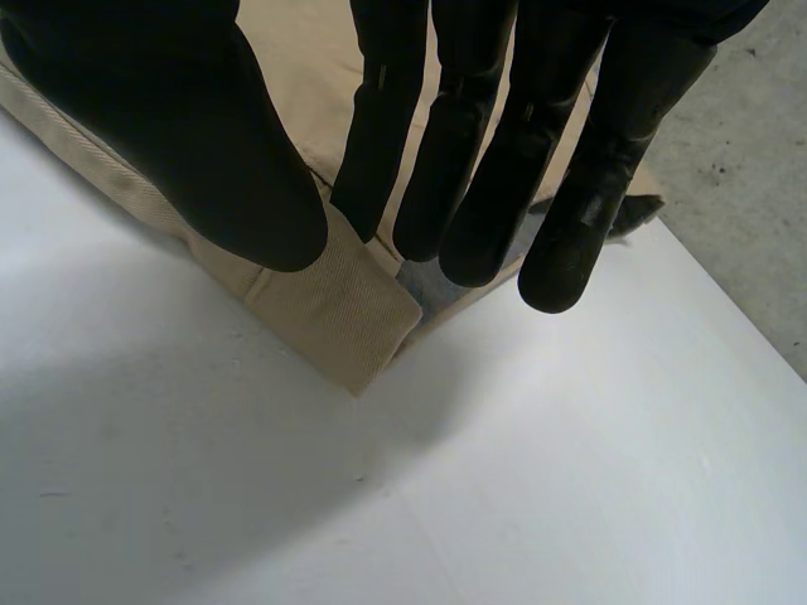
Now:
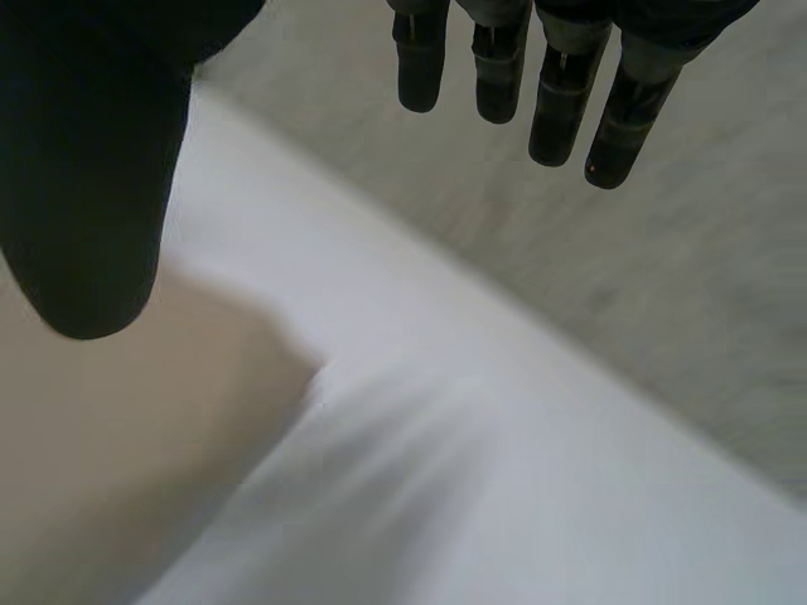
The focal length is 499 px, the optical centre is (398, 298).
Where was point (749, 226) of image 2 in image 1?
out of view
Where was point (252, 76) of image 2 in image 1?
out of view
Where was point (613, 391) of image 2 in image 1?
[700, 273]
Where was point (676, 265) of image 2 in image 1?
out of view
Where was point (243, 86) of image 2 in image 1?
out of view
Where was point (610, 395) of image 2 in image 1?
[696, 274]
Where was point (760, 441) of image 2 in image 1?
out of view
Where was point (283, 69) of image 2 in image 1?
out of view
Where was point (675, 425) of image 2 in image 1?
[758, 329]
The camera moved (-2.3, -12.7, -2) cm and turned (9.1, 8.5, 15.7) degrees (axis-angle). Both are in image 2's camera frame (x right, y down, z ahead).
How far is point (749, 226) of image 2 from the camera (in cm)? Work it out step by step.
In image 1: out of view, so can't triangulate
Estimated depth ≈ 52.9 cm
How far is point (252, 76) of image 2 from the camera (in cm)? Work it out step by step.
In image 1: out of view, so can't triangulate
Estimated depth ≈ 82.8 cm
